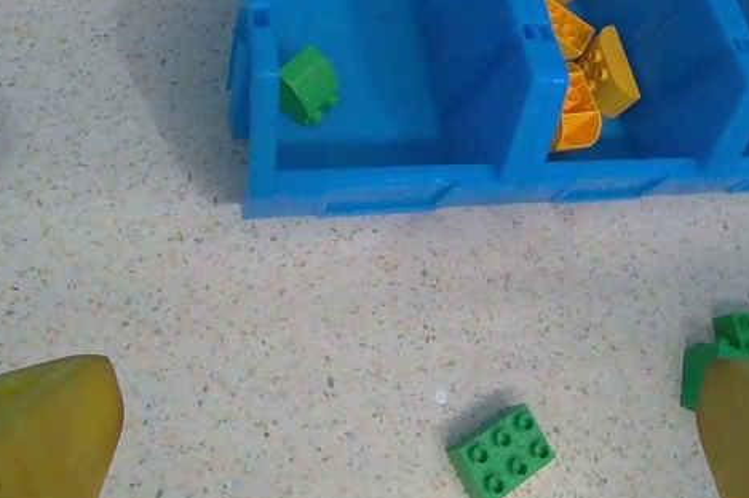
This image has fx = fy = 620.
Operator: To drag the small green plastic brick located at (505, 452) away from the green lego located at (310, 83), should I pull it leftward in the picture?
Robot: No.
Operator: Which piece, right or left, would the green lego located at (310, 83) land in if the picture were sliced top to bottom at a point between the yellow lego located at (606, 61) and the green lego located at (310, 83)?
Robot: Left.
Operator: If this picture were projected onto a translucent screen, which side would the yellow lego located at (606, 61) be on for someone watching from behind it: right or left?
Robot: Left.
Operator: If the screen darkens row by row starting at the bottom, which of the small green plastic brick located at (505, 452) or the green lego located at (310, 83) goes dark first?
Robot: The small green plastic brick.
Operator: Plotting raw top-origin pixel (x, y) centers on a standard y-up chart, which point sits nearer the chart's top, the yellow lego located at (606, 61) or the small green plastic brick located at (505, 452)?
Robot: The small green plastic brick.
